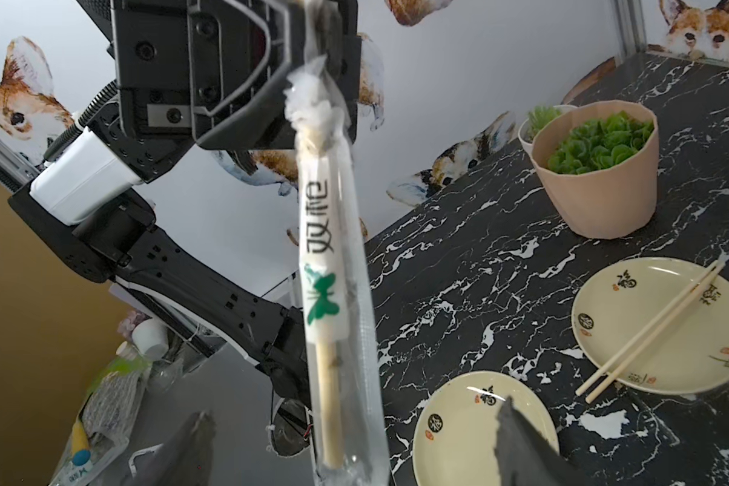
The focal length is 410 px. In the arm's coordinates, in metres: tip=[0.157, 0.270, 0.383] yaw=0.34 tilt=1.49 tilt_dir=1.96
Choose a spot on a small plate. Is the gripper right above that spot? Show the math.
Small plate: pixel (454, 440)
Going straight down, the gripper lands at: (389, 466)
Gap right in the picture ≈ -0.082 m (measured in the arm's xy plane; from this camera angle, the point appears right of the landing spot)
Gap up in the picture ≈ 0.197 m
Picture right, in the arm's axes = (cos(yaw), sin(yaw)) = (cos(0.34), sin(0.34)) = (0.943, 0.333)
Picture up, in the arm's axes = (-sin(yaw), cos(yaw)) = (-0.333, 0.943)
Move = gap right × picture right + gap up × picture up = -0.082 × (0.943, 0.333) + 0.197 × (-0.333, 0.943) = (-0.143, 0.158) m
Target = tip + move = (0.157, 0.270) + (-0.143, 0.158) = (0.014, 0.428) m
Length of the move = √((-0.143)² + 0.158²) = 0.213 m
Lined up (within 0.02 m)? 0.213 ≥ 0.02, so no
